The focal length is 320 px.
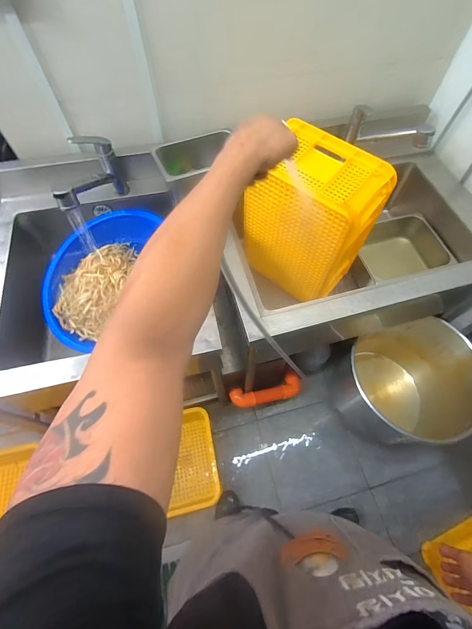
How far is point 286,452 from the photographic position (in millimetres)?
1430

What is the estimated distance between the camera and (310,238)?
86.3 centimetres

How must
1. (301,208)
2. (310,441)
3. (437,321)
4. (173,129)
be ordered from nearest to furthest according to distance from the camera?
(301,208), (173,129), (437,321), (310,441)

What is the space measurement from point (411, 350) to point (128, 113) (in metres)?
1.480

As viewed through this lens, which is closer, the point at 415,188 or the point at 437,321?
the point at 415,188

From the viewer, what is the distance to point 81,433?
0.696 feet

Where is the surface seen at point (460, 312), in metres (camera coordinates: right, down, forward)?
(0.889, -0.009, 1.220)

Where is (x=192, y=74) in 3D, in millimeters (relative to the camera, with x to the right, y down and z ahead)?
(-129, -723, 920)

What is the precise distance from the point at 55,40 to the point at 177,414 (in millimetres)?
996

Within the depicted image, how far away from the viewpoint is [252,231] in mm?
1012

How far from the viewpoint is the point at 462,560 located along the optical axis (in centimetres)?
59.4

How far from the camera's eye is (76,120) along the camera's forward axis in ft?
3.090

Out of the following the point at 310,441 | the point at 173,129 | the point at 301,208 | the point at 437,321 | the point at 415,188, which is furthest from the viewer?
the point at 310,441

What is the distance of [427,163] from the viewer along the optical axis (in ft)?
3.907

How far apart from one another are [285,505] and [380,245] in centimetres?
116.4

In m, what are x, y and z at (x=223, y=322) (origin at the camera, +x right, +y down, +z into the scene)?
(-0.049, 0.032, 1.310)

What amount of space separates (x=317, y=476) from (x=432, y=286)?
0.973m

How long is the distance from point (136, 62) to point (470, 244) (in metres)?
1.155

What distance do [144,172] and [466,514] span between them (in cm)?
185.9

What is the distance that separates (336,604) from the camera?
0.249 m

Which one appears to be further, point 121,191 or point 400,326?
point 400,326

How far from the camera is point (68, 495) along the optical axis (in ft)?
0.612
